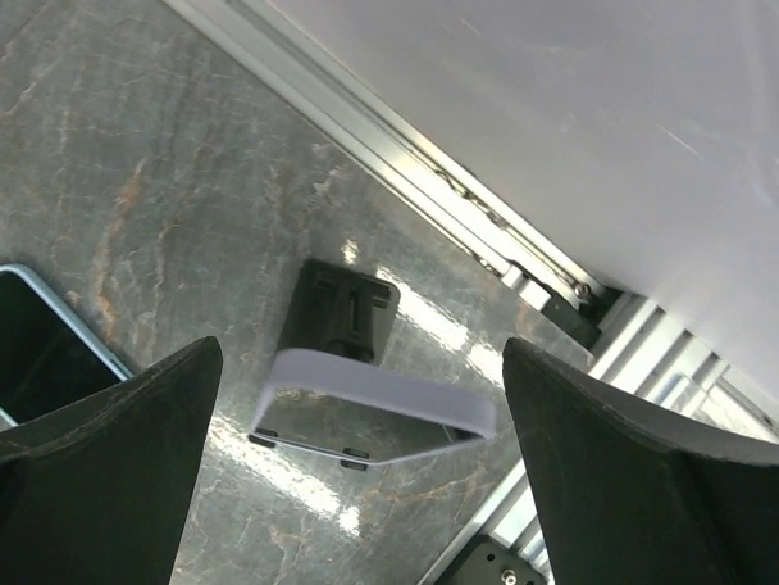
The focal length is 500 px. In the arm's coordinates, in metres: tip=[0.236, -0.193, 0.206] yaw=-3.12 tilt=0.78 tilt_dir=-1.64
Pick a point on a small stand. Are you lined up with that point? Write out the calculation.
Small stand: at (337, 308)
Where the gripper would land, going straight down: (339, 286)
Offset right in the image ~ -0.001 m
Offset up in the image ~ -0.014 m
Image right, in the arm's axes = (cos(yaw), sin(yaw)) = (cos(-3.12), sin(-3.12)) = (-1.000, -0.022)
Image up, in the arm's axes = (-sin(yaw), cos(yaw)) = (0.022, -1.000)
Move = offset right * image right + offset up * image up = -0.001 * (-1.000, -0.022) + (-0.014) * (0.022, -1.000) = (0.001, 0.014) m
Goal = tip + move = (0.236, -0.193) + (0.001, 0.014) = (0.237, -0.179) m
Length of the move = sqrt(0.001**2 + 0.014**2) = 0.014 m
Lined up (within 0.02 m)? 0.014 < 0.02, so yes
